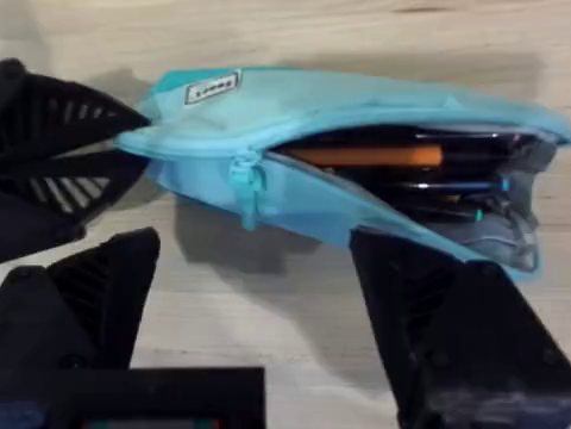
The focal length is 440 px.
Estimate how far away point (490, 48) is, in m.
0.257
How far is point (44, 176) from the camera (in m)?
0.201
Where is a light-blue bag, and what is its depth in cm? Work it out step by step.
Position in the image: (226, 113)
Endpoints: (152, 122), (530, 191)
Apparent size = sqrt((530 - 152)**2 + (191 - 122)**2) = 384 px
Physical size ~ 19.8 cm
Distance from the camera = focal length * physical size / apparent size = 440 * 19.8 / 384 = 22.7 cm
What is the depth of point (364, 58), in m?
0.269
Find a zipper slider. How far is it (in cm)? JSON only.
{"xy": [244, 173], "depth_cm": 19.7}
